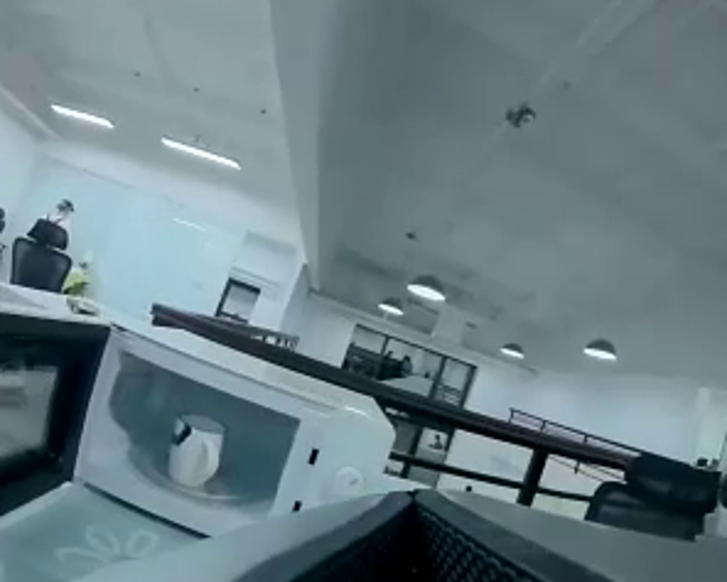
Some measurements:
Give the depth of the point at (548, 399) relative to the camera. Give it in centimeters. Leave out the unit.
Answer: 586.5
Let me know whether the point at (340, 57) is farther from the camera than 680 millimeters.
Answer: Yes
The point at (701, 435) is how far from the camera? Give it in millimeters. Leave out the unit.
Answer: 4333
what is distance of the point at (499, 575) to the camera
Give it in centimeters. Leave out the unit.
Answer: 6.0
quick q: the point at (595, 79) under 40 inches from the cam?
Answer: No
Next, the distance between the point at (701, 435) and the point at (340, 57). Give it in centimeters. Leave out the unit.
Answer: 707.6
